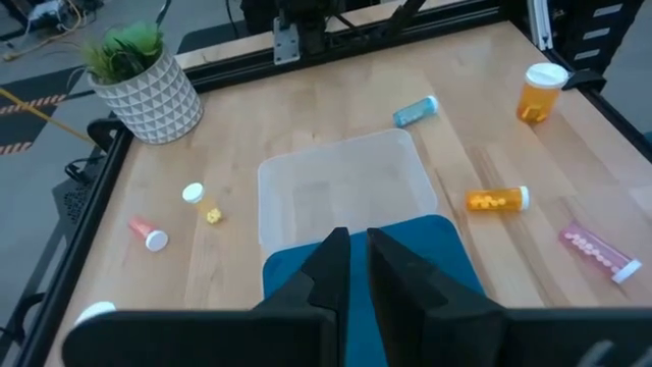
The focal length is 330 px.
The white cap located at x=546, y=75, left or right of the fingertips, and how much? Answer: 25.6 centimetres right.
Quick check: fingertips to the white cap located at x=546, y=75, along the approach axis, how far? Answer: 32.7 centimetres.
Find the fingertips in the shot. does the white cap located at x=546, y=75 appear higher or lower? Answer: Higher.
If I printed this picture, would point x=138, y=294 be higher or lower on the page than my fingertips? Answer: Lower.
